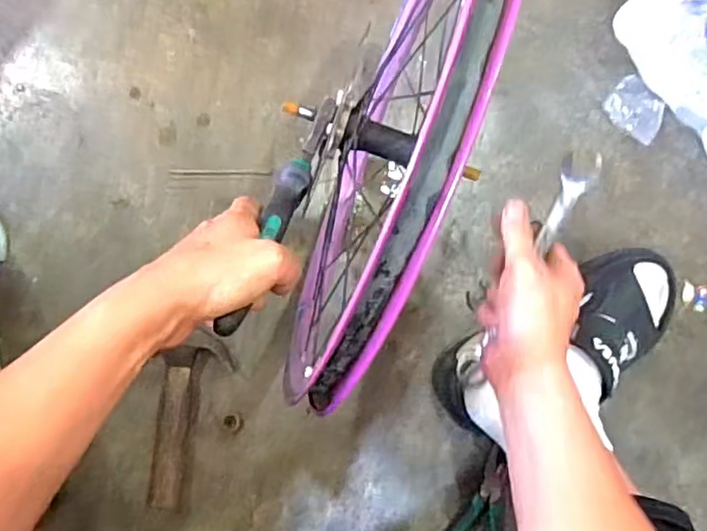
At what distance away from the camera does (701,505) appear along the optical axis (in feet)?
2.410

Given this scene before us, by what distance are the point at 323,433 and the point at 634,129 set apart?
496 millimetres

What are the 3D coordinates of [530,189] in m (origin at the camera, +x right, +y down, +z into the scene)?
(0.207, -0.092, 0.736)

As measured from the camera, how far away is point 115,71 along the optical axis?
661mm

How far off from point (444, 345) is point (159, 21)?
1.553ft

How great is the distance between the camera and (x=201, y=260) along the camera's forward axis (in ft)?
1.231

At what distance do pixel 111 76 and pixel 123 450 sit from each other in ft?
1.286

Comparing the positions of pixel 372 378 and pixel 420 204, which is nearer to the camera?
pixel 420 204

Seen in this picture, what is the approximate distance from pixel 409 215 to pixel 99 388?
18.3cm

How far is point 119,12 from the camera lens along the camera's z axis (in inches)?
26.08

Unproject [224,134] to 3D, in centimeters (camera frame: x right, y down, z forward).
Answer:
(-14.2, -14.6, 67.5)

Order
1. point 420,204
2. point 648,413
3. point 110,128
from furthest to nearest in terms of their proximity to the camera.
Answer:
point 648,413
point 110,128
point 420,204

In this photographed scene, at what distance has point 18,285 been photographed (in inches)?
24.80

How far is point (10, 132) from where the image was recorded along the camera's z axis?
0.647 metres

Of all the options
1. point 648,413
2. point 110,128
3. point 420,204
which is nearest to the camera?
point 420,204

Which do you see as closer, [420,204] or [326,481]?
[420,204]

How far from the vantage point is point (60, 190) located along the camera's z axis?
0.650m

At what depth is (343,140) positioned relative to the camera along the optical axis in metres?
0.462

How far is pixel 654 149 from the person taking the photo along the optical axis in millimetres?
739

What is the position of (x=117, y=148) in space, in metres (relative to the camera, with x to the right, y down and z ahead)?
(-0.255, -0.128, 0.662)

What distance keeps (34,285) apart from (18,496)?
0.393 metres

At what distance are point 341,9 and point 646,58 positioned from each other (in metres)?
0.367

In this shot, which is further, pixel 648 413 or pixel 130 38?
pixel 648 413
